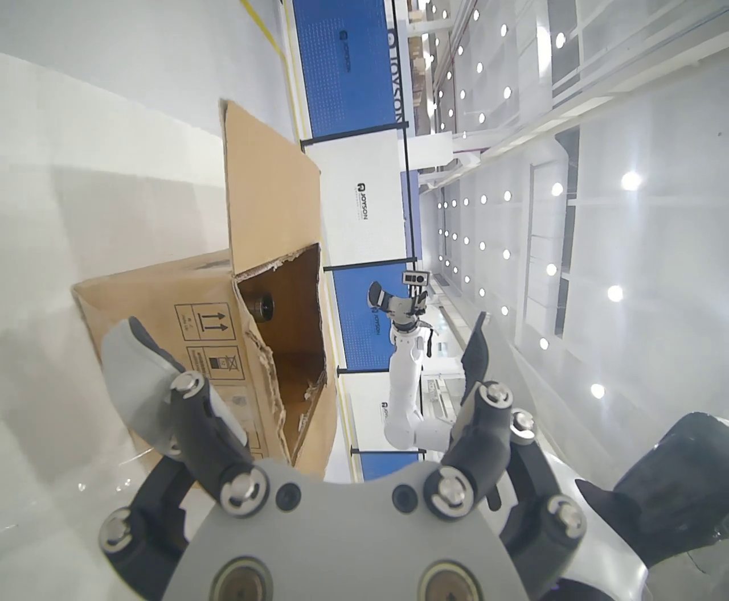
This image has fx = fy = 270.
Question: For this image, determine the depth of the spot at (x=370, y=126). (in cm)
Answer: 277cm

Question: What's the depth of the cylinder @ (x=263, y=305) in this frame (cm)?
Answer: 43cm

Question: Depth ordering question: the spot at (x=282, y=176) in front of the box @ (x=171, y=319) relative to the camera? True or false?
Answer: false

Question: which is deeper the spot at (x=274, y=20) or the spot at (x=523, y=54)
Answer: the spot at (x=523, y=54)

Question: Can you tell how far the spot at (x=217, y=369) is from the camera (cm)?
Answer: 23cm

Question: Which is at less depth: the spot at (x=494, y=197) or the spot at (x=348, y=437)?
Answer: the spot at (x=348, y=437)

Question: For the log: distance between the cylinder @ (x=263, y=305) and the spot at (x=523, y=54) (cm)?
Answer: 632cm

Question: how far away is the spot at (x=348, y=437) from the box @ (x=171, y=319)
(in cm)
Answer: 422cm

